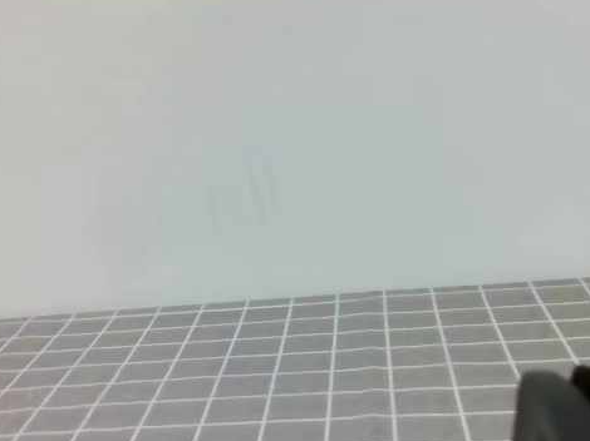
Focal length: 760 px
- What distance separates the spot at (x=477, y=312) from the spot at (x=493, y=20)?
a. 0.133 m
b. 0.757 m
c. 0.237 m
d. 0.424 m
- c. 0.237 m
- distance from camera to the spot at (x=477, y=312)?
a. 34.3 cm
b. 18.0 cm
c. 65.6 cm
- c. 65.6 cm
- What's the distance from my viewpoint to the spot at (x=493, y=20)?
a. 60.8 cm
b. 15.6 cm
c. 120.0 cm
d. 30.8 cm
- a. 60.8 cm
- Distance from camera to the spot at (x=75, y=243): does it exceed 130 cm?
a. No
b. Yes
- a. No
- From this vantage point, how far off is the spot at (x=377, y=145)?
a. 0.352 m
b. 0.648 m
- b. 0.648 m
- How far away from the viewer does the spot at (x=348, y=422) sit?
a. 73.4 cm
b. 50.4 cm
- b. 50.4 cm
